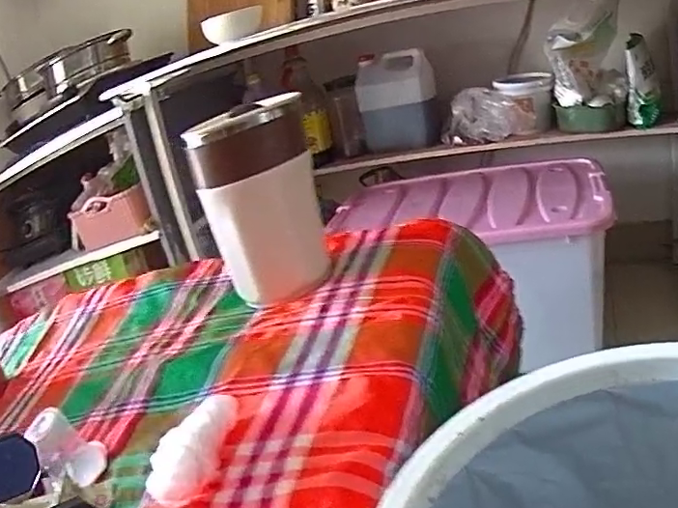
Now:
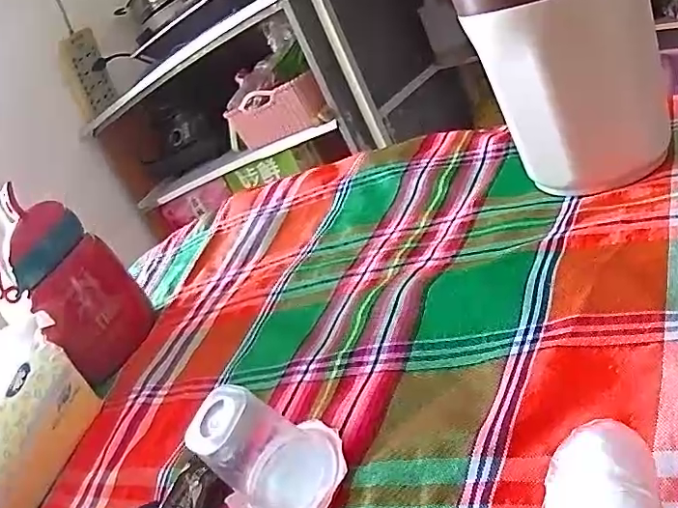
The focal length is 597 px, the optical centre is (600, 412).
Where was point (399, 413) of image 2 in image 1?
[137, 435]
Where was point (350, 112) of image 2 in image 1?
[170, 225]
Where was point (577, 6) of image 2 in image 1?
[258, 184]
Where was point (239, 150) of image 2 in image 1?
[78, 249]
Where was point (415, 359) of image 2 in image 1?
[152, 407]
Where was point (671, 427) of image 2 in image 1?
[251, 433]
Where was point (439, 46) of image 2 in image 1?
hidden
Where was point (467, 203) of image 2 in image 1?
[205, 312]
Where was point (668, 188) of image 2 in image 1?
[312, 301]
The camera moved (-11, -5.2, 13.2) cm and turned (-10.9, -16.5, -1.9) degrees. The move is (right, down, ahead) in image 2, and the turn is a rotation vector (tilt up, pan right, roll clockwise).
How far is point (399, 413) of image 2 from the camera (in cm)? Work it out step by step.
In image 1: (137, 435)
Lens distortion: too large to triangulate
Depth ≈ 19.1 cm
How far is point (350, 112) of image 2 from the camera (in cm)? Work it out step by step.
In image 1: (170, 225)
Lens distortion: too large to triangulate
Depth ≈ 85.1 cm
